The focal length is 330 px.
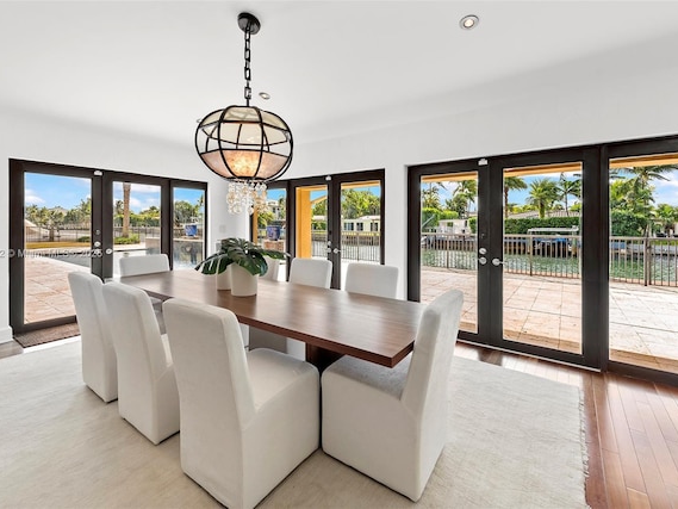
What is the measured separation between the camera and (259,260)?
2547 millimetres

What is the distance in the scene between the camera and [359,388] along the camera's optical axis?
169 centimetres

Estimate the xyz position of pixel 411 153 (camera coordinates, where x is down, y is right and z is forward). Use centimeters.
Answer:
(-120, 86, 398)

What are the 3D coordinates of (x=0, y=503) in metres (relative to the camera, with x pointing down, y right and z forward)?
(1.16, -1.58, 1.52)

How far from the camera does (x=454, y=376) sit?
2923mm

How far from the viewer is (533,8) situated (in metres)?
1.96

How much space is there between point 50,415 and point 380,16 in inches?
132

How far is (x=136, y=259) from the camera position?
140 inches

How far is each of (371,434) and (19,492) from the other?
172 centimetres

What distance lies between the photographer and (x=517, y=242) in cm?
353

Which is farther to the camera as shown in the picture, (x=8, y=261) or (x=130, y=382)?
(x=8, y=261)

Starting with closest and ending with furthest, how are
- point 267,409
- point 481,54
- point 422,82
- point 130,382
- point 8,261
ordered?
point 267,409
point 130,382
point 481,54
point 422,82
point 8,261

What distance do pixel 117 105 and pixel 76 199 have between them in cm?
169

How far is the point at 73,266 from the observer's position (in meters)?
4.29

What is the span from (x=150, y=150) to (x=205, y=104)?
6.92ft

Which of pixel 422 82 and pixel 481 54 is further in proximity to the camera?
pixel 422 82

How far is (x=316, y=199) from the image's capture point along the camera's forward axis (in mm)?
5161

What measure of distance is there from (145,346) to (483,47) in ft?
9.46

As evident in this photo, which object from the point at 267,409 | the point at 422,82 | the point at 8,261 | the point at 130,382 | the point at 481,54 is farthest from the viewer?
the point at 8,261

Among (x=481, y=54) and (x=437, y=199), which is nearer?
(x=481, y=54)

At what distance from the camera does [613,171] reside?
306 cm

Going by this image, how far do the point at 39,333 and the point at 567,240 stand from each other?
5865 millimetres

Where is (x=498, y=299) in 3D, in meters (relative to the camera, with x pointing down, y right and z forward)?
(0.48, 1.70, 3.60)
